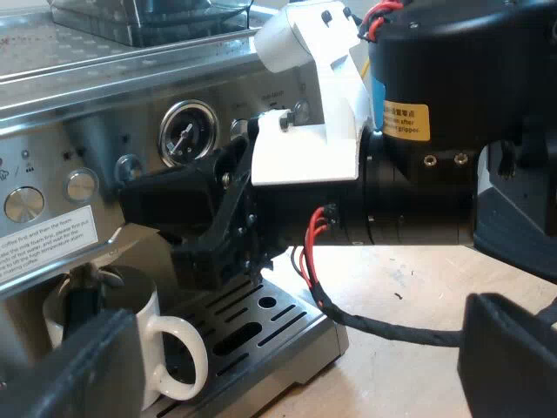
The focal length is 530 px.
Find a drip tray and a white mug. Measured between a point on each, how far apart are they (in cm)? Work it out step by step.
Drip tray: pixel (270, 341), depth: about 48.7 cm
White mug: pixel (137, 296), depth: about 39.4 cm
Offset across the image: about 11.0 cm
Depth offset = 48.7 - 39.4 = 9.3 cm
Distance = sqrt(offset across the image^2 + depth offset^2) = sqrt(11.0^2 + 9.3^2) = 14.4 cm
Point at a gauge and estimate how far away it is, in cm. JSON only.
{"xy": [190, 124], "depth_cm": 32.7}
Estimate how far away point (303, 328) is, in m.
0.50
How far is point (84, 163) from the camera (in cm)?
28.1
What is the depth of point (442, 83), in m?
0.19
